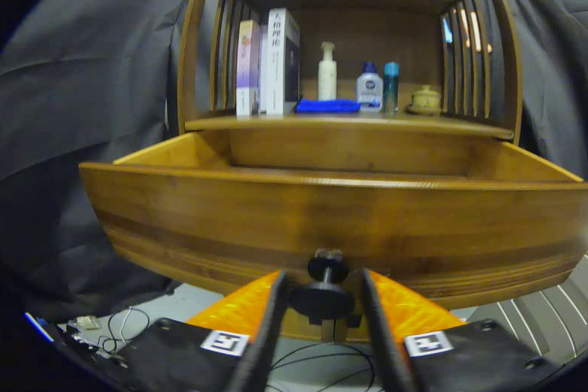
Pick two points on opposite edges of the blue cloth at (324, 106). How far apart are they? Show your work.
Real size: about 13.3 cm
Endpoints: (296, 106), (359, 106)
Size in pixels = 359 - 296 = 63 px
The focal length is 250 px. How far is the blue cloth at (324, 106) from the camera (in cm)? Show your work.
Depth = focal length * real size / size in pixels = 250 * 13.3 / 63 = 52.8 cm
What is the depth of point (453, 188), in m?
0.13
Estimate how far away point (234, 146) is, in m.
0.45
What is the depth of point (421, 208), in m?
0.13
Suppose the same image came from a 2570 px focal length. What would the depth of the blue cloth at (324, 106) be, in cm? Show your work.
Depth = focal length * real size / size in pixels = 2570 * 13.3 / 63 = 542.6 cm
